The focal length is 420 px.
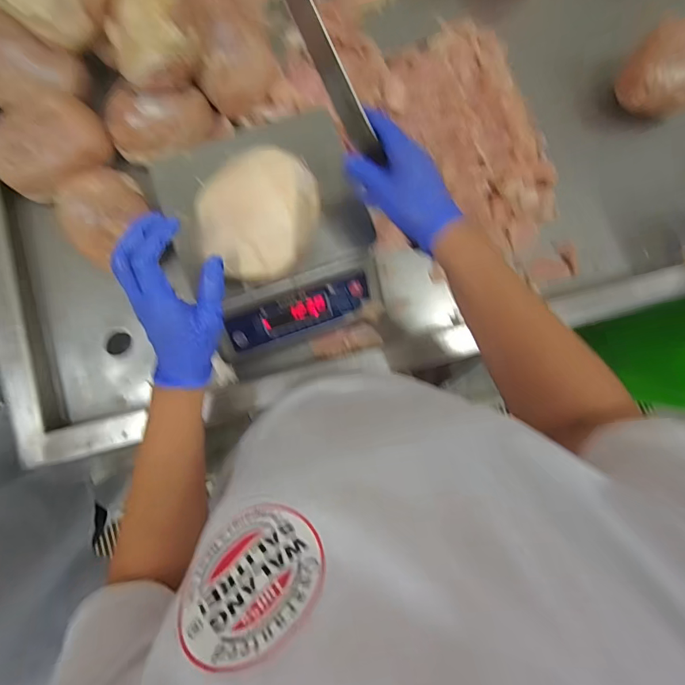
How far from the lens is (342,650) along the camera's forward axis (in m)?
0.186

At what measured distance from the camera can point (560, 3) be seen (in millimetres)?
694

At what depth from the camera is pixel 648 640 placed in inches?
6.74

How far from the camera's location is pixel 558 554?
201 mm

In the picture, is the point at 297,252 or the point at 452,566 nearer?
the point at 452,566

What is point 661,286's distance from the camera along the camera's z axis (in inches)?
23.54

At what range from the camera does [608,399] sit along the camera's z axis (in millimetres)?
369

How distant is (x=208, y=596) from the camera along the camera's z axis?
23.3 centimetres

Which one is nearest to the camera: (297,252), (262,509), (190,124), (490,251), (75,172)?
(262,509)

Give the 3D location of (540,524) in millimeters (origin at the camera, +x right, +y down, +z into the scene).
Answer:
(90, 83, 213)

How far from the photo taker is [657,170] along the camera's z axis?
707mm

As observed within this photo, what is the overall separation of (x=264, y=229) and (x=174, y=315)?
0.384 feet

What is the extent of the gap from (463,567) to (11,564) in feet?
2.209

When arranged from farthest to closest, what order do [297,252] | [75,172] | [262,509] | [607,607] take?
[75,172], [297,252], [262,509], [607,607]

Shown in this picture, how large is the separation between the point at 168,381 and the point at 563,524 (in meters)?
0.309

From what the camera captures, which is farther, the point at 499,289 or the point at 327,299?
the point at 327,299

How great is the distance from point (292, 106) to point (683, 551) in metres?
0.611

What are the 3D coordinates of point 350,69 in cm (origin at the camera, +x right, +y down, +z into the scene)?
(0.9, -40.2, 58.3)

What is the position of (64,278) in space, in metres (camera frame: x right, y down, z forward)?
(-0.380, -0.089, 0.536)

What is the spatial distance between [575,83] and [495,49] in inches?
6.57

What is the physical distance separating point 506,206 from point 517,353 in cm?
30.4

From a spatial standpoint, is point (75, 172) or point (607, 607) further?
point (75, 172)

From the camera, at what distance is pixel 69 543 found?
25.95 inches
